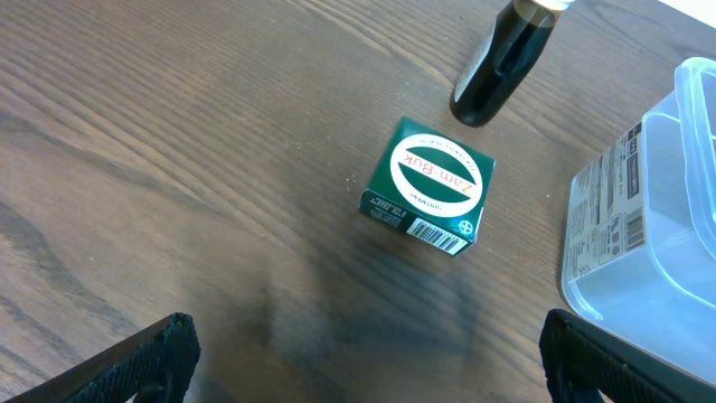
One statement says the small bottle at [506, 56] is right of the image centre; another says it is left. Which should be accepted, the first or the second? the first
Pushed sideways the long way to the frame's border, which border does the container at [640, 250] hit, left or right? left
